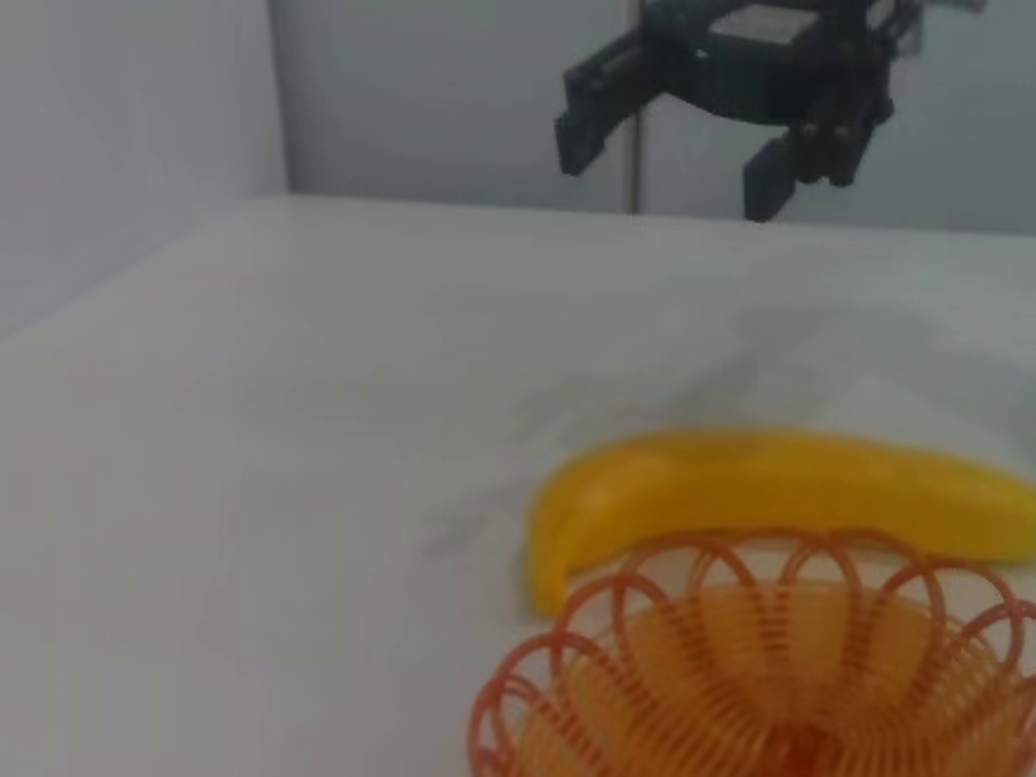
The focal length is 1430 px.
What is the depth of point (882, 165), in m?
0.86
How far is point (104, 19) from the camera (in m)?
0.76
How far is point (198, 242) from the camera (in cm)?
85.5
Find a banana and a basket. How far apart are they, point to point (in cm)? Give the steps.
Banana: at (628, 491), depth ≈ 49.4 cm
Basket: at (743, 766), depth ≈ 37.8 cm
Difference in the image plane ≈ 7.4 cm
Depth difference = 49.4 - 37.8 = 11.6 cm
Distance = sqrt(difference in the image plane^2 + depth difference^2) = sqrt(7.4^2 + 11.6^2) = 13.8 cm
